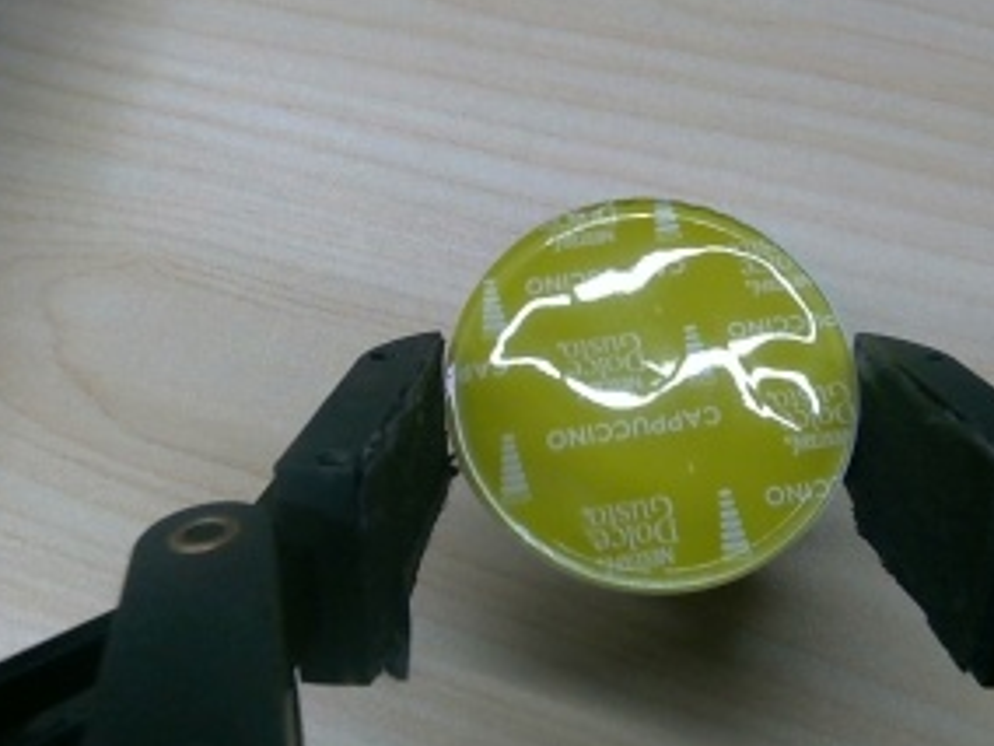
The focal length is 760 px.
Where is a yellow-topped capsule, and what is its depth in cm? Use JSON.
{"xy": [656, 394], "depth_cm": 8.3}
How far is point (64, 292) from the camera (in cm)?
14.1
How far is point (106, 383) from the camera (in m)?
0.135
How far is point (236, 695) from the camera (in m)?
0.049
